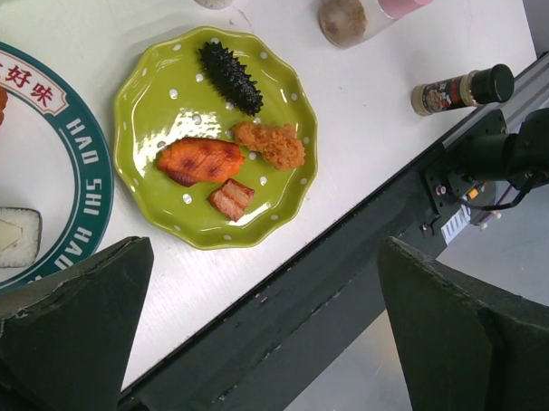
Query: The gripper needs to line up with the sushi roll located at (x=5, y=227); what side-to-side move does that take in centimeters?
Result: left 17.5
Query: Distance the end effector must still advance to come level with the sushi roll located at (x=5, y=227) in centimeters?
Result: 7.1
